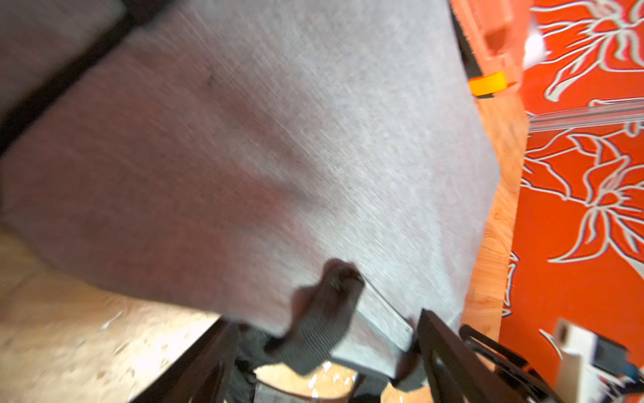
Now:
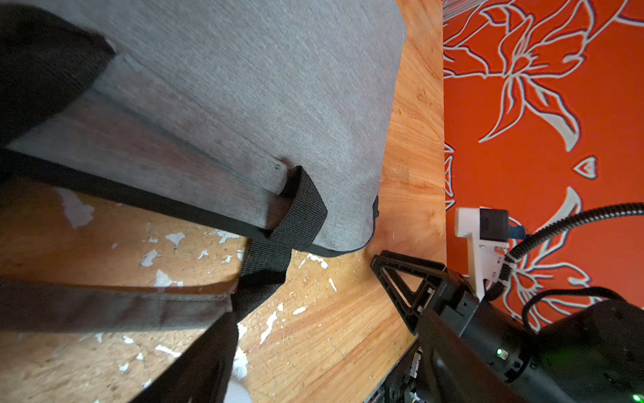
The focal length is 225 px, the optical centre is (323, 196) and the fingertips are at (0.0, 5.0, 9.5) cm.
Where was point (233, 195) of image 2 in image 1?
[385, 357]
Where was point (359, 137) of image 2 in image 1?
[455, 288]
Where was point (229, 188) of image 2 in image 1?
[384, 352]
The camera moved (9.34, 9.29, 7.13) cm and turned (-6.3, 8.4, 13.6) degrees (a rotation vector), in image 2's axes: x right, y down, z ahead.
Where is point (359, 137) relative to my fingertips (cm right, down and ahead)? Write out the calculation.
Same point in image 1: (455, 288)
Lens distortion: small, but non-square pixels can throw off triangulation
Estimated depth ≈ 22.2 cm
Right of the camera ≈ 3.5 cm
Down from the camera ≈ -5.4 cm
From the fingertips = (right, down, depth) − fingertips = (3.5, -5.4, 22.2) − (0.0, 5.0, 9.5) = (3.5, -10.4, 12.7) cm
Is that point where the fingertips would close? no
